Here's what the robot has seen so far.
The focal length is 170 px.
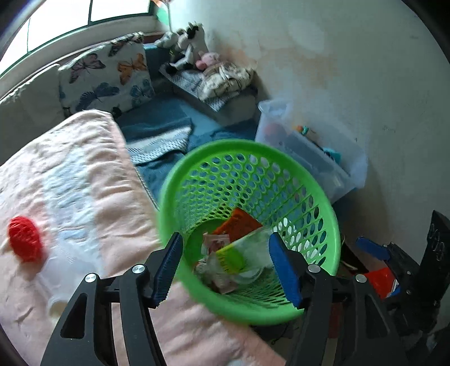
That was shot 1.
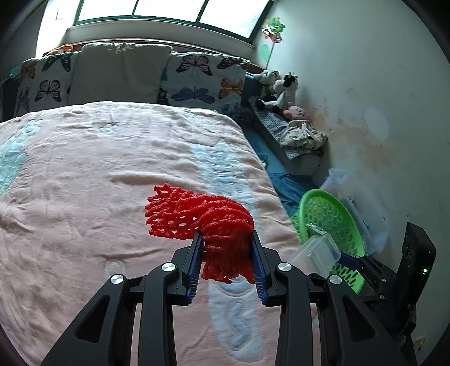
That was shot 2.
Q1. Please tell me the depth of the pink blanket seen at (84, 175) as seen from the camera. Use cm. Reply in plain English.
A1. The pink blanket seen at (84, 175) is at a depth of 20.2 centimeters.

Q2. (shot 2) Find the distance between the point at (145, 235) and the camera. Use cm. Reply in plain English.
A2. The depth of the point at (145, 235) is 19.2 centimeters.

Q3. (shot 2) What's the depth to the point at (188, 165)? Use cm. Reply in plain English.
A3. The point at (188, 165) lies at roughly 29.6 centimeters from the camera.

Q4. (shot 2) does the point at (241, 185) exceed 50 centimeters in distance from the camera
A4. no

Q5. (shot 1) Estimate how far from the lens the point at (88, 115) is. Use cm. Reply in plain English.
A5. Looking through the camera, the point at (88, 115) is about 27.3 centimeters away.

